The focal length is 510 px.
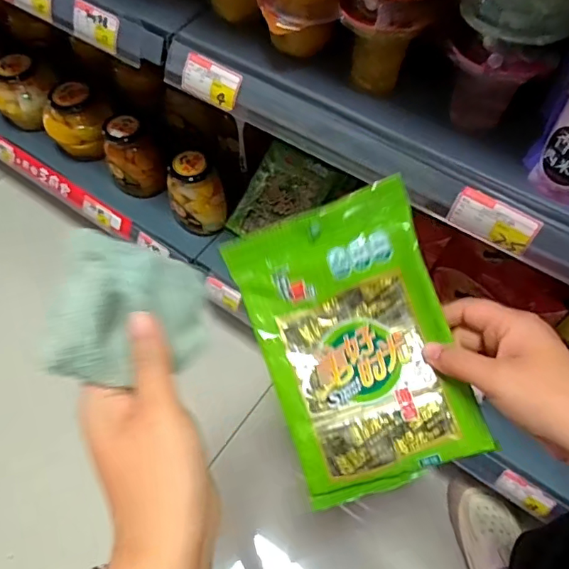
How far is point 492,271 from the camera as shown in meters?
0.70

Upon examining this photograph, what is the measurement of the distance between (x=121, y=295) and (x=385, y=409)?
0.21 meters

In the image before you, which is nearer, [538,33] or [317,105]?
[538,33]

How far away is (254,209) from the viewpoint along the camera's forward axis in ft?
2.85

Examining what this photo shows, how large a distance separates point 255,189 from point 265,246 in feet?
1.65

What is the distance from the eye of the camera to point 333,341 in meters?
0.39

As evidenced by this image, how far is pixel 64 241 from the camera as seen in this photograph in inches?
42.73

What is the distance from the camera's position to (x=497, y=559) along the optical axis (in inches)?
27.99

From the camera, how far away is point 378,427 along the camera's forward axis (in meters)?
0.37

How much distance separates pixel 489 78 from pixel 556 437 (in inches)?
11.00

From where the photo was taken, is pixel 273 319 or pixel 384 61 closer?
pixel 273 319

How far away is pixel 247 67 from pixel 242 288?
0.26m

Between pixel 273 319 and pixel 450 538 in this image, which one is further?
pixel 450 538

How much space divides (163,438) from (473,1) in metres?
0.38

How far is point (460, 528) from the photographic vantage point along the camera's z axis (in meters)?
0.76

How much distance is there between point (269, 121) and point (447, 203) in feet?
0.65

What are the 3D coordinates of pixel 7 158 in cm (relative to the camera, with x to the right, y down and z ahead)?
(-54.5, -24.7, 99.3)

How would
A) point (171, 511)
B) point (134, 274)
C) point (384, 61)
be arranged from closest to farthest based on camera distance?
1. point (171, 511)
2. point (134, 274)
3. point (384, 61)

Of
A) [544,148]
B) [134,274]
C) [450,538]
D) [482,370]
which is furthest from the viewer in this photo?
[450,538]

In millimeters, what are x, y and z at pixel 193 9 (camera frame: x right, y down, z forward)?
(-102, -306, 573)

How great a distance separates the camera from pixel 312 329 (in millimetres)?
388

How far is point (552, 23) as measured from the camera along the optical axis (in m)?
0.38

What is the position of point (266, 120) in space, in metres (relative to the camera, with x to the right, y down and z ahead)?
(-0.020, -0.170, 0.534)
